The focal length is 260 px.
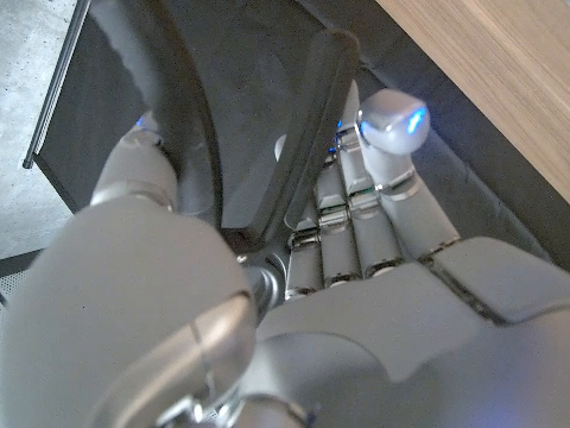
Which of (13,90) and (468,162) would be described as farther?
(13,90)

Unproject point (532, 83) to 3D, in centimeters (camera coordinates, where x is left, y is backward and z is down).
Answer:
(-28.2, -28.7, -13.6)

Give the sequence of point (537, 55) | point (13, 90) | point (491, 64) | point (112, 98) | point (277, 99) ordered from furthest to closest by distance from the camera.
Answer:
point (13, 90) → point (112, 98) → point (277, 99) → point (491, 64) → point (537, 55)

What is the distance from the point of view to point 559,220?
0.411 meters

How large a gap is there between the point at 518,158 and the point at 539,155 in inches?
1.54

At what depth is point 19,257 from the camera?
4.090ft

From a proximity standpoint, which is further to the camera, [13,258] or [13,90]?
[13,258]

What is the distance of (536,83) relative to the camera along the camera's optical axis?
0.283m

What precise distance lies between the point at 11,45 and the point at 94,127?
0.234 m

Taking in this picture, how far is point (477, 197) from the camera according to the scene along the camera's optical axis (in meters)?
0.438

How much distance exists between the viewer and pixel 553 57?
241 mm

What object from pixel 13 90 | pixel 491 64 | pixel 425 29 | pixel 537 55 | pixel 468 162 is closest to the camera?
pixel 537 55

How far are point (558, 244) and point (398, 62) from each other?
15.39 inches

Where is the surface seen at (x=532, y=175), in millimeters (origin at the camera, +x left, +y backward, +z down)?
(-410, -414, -59)

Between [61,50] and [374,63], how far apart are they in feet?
2.636

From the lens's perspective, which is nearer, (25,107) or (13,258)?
(25,107)

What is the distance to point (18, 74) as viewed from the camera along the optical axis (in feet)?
2.417

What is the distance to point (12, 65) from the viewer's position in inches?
28.18

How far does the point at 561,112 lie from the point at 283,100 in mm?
411

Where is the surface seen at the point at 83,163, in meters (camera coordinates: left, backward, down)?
(0.538, -0.749, -0.124)

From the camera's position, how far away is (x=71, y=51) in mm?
716

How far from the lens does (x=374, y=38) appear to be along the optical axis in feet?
1.505

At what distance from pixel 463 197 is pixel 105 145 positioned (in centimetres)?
82.8
